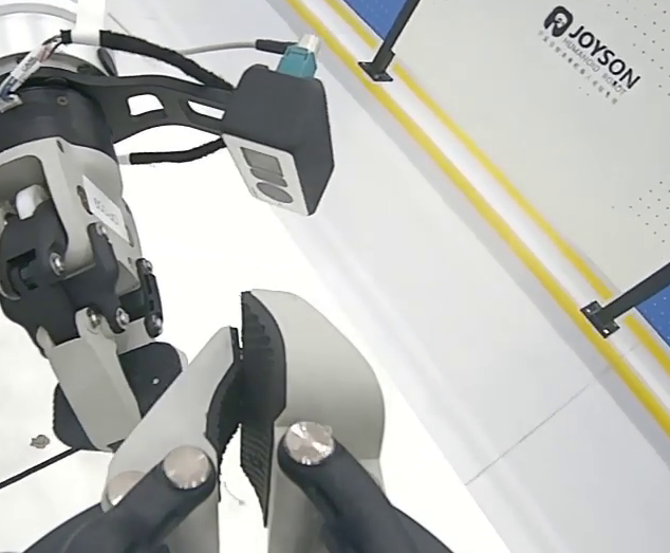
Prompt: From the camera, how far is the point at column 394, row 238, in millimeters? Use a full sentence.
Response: The z-distance from the camera to the point at column 394, row 238 is 1641 mm.

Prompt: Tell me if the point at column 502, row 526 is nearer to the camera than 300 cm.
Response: yes

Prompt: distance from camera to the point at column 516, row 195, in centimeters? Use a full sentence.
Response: The camera is separated from the point at column 516, row 195 by 200.4 cm.

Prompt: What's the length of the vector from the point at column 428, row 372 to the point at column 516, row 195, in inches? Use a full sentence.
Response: The vector from the point at column 428, row 372 to the point at column 516, row 195 has a length of 36.3 in.

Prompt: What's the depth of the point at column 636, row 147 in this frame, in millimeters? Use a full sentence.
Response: In this image, the depth of the point at column 636, row 147 is roughly 1692 mm.

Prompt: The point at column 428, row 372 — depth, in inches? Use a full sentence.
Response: The point at column 428, row 372 sits 54.8 in from the camera.

